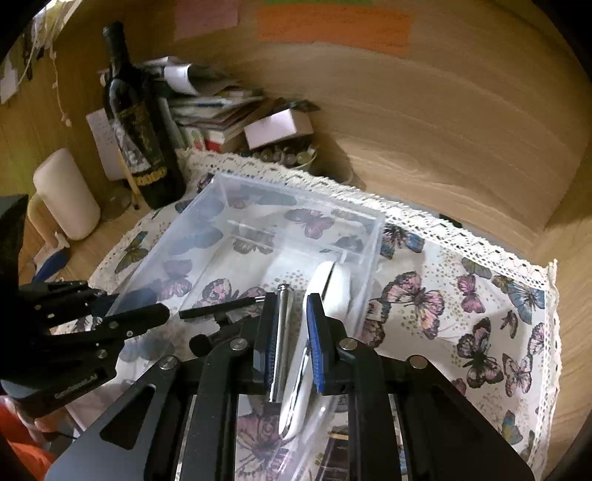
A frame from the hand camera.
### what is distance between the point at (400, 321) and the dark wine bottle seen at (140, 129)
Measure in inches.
14.0 in.

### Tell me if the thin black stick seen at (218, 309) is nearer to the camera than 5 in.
Nope.

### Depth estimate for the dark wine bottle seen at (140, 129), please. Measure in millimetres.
207 mm.

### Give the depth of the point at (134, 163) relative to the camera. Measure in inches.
9.1 in.

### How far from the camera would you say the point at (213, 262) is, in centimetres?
22.9 cm.

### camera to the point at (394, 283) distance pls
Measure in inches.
8.4 in.

